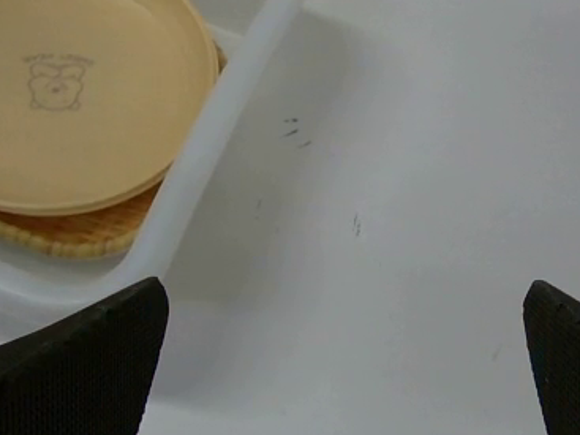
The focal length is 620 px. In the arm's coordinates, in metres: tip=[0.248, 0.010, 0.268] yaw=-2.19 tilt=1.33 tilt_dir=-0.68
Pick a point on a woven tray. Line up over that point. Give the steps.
Woven tray: at (103, 233)
Where the gripper would land: (271, 429)
Error right in the picture ≈ -0.111 m
Error up in the picture ≈ 0.106 m
Picture right, in the arm's axes = (cos(yaw), sin(yaw)) = (cos(-2.19), sin(-2.19)) = (-0.580, -0.814)
Picture up, in the arm's axes = (-sin(yaw), cos(yaw)) = (0.814, -0.580)
Move = error right × picture right + error up × picture up = -0.111 × (-0.580, -0.814) + 0.106 × (0.814, -0.580) = (0.151, 0.029) m
New position = tip + move = (0.248, 0.010) + (0.151, 0.029) = (0.399, 0.039) m
Distance to move = √(0.151² + 0.029²) = 0.154 m
Lined up already (within 0.02 m)? 0.154 ≥ 0.02, so no
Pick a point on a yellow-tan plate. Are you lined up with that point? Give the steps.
Yellow-tan plate: at (43, 71)
Where the gripper would land: (271, 429)
Error right in the picture ≈ -0.168 m
Error up in the picture ≈ 0.215 m
Picture right, in the arm's axes = (cos(yaw), sin(yaw)) = (cos(-2.19), sin(-2.19)) = (-0.580, -0.814)
Picture up, in the arm's axes = (-sin(yaw), cos(yaw)) = (0.814, -0.580)
Move = error right × picture right + error up × picture up = -0.168 × (-0.580, -0.814) + 0.215 × (0.814, -0.580) = (0.272, 0.012) m
New position = tip + move = (0.248, 0.010) + (0.272, 0.012) = (0.520, 0.022) m
Distance to move = √(0.272² + 0.012²) = 0.272 m
Lined up (within 0.02 m)? 0.272 ≥ 0.02, so no
